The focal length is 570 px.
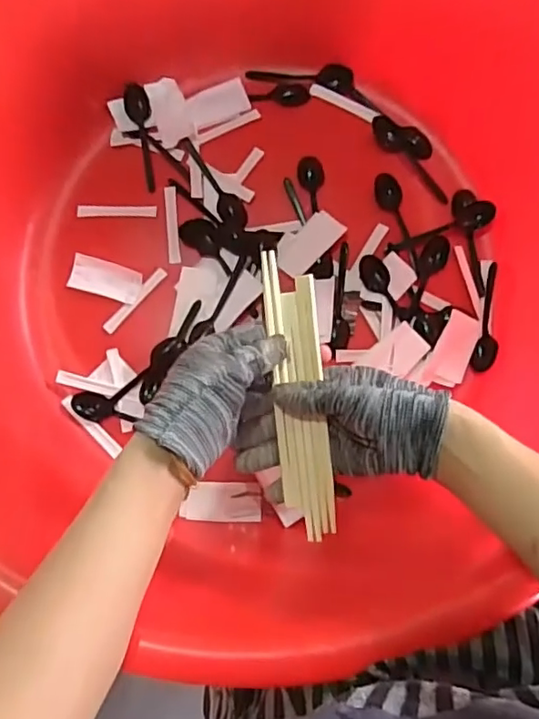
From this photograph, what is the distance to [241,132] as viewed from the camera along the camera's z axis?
66.3 cm

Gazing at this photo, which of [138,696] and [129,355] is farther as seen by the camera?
[129,355]

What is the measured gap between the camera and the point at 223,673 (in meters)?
0.378

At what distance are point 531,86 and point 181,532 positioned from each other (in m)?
0.542

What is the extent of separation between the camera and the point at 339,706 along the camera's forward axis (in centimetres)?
23.8

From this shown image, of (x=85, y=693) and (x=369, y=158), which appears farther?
(x=369, y=158)

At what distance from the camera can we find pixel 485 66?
1.858 ft

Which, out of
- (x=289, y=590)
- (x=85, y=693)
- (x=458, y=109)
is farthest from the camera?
(x=458, y=109)

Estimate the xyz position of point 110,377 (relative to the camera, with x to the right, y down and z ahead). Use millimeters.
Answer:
(-171, 19, 617)

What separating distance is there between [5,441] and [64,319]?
144mm

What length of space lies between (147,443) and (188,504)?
0.248m

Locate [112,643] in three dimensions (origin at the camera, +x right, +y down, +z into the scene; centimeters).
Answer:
(-9.4, 16.9, 34.2)

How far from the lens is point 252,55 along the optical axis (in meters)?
0.670

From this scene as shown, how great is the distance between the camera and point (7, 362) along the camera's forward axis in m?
0.626

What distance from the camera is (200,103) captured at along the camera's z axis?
2.204 ft

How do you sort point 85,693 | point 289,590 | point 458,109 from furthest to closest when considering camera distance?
point 458,109, point 289,590, point 85,693

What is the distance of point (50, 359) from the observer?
0.619 m

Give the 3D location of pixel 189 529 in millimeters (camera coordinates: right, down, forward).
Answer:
(-79, 169, 570)

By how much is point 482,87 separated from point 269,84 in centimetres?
23.8

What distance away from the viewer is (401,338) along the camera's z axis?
2.001ft

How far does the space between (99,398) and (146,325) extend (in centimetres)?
9.2

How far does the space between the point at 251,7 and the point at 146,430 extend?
516 mm
